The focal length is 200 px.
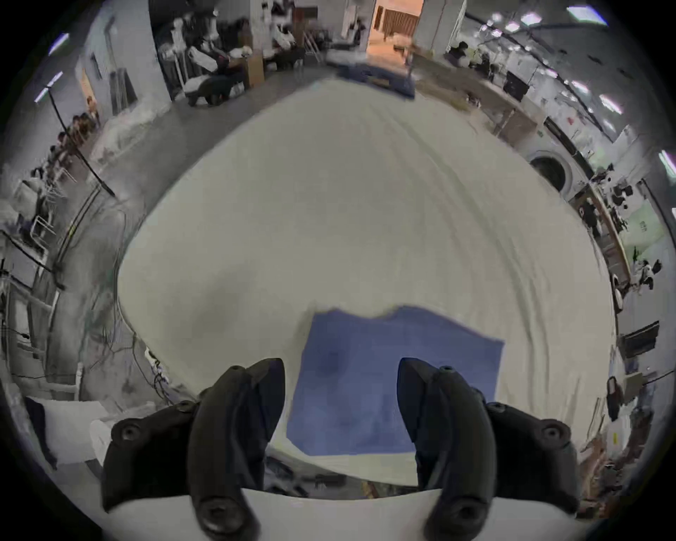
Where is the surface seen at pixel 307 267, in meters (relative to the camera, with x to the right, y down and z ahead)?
(-0.039, -0.004, 0.255)

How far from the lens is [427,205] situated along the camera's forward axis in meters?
0.316

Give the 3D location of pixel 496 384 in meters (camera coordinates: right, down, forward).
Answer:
(0.243, 0.174, 0.211)

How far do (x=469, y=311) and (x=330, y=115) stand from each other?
1.701ft

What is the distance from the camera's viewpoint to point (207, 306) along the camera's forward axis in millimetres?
225

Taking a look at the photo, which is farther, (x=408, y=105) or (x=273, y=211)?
(x=408, y=105)

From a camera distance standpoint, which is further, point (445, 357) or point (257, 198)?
point (257, 198)

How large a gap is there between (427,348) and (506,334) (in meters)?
0.162

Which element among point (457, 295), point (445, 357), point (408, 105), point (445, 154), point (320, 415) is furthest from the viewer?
point (408, 105)

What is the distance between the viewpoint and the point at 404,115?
1.495 ft

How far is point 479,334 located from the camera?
0.787ft

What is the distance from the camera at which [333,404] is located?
0.202 meters

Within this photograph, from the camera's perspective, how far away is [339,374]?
213mm

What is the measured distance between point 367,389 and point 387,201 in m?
0.274

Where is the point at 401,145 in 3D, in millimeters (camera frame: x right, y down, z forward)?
(141, -279, 378)

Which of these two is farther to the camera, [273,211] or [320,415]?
[273,211]

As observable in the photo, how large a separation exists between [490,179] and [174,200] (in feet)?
2.378

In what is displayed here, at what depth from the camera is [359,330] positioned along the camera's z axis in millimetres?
232

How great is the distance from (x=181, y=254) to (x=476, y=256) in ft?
1.567

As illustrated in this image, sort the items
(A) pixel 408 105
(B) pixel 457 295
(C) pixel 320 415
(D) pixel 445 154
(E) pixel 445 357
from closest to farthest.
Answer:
(C) pixel 320 415 → (E) pixel 445 357 → (B) pixel 457 295 → (D) pixel 445 154 → (A) pixel 408 105

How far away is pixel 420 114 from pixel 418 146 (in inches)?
9.53

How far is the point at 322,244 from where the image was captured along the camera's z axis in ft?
0.882

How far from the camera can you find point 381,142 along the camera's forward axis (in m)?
0.373
